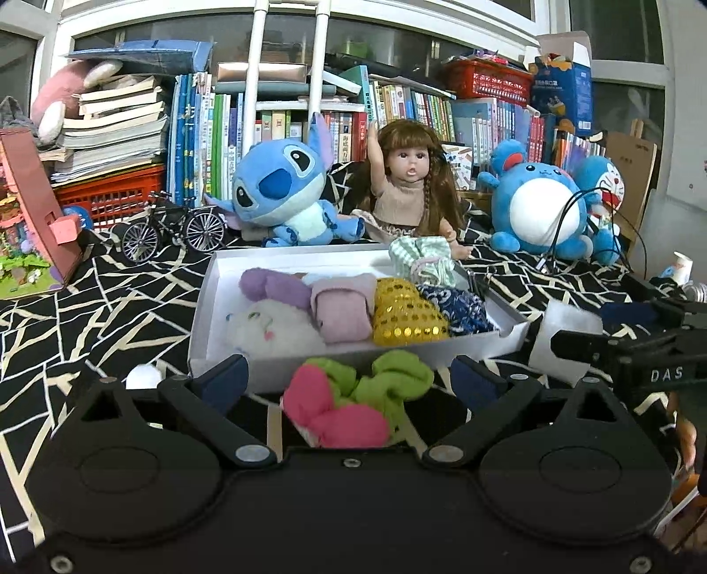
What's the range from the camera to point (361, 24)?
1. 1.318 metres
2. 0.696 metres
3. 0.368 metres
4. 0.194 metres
2
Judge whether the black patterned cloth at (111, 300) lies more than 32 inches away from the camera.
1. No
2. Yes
1
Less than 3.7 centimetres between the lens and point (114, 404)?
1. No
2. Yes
1
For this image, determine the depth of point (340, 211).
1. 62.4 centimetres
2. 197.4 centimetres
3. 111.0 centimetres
1
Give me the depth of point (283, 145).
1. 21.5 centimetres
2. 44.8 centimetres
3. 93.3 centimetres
2
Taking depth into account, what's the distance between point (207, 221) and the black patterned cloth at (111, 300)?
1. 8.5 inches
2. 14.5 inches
1
